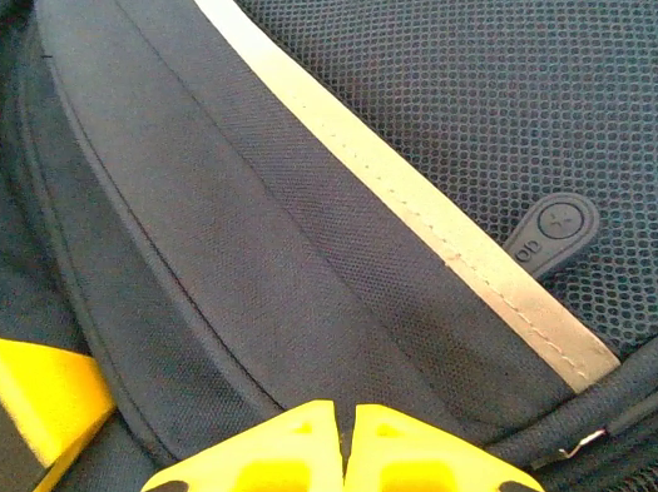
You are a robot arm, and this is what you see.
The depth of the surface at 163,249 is 0.138 meters.
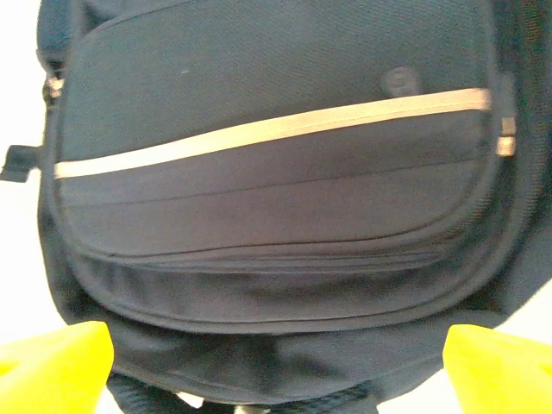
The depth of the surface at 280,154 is 0.165 meters.
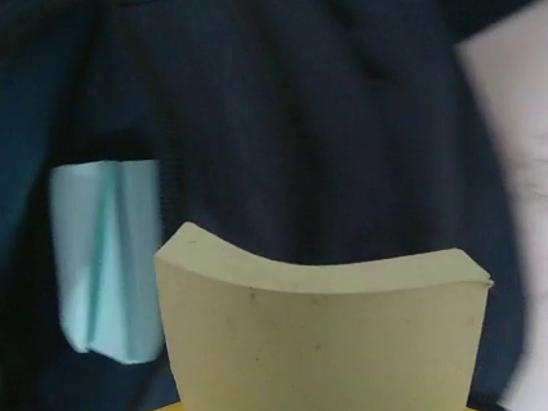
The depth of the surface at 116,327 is 0.200 meters.
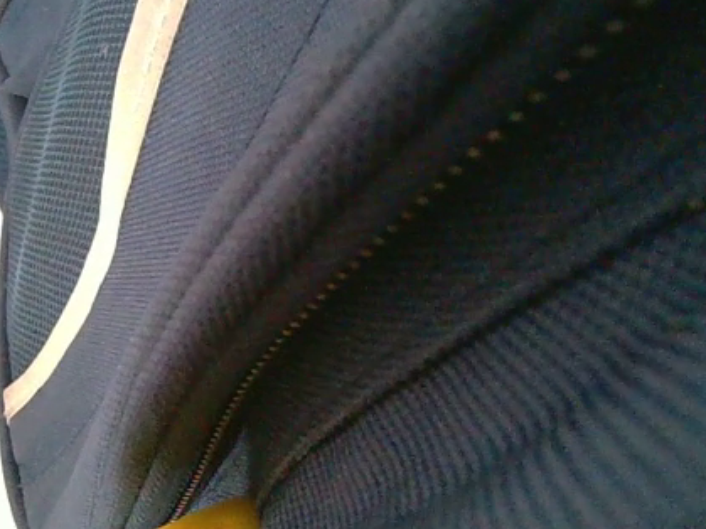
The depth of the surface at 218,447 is 0.092 meters.
